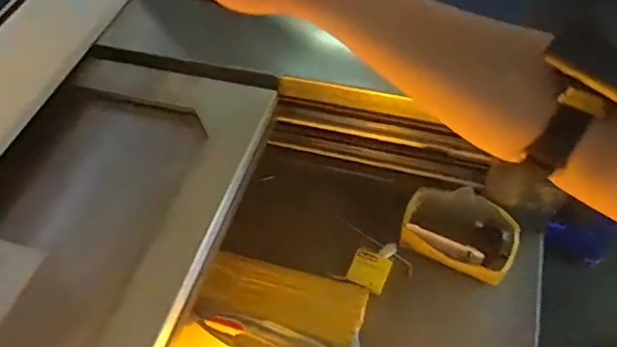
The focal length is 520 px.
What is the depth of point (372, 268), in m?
0.968
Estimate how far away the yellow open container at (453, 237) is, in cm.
97.6
